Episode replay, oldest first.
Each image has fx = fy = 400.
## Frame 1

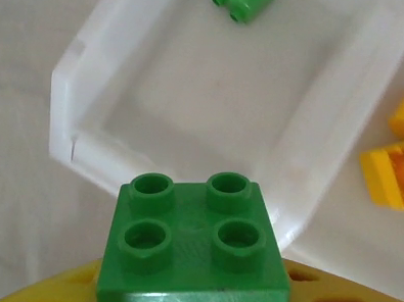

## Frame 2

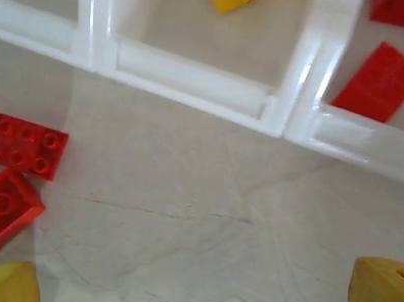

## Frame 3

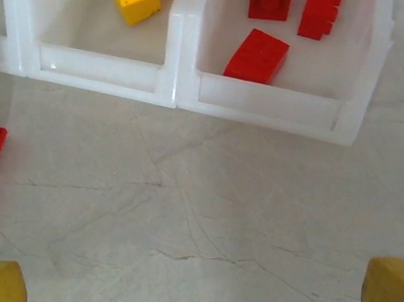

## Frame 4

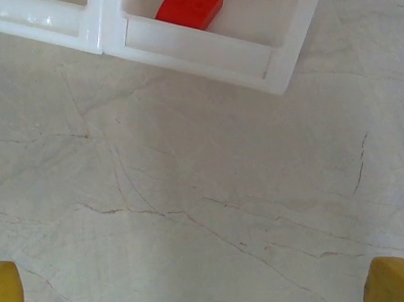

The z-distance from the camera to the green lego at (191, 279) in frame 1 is 62 millimeters.
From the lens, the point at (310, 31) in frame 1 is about 256 millimeters away.
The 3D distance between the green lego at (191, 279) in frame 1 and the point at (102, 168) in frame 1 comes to 162 millimeters.
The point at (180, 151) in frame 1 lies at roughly 254 millimeters from the camera.
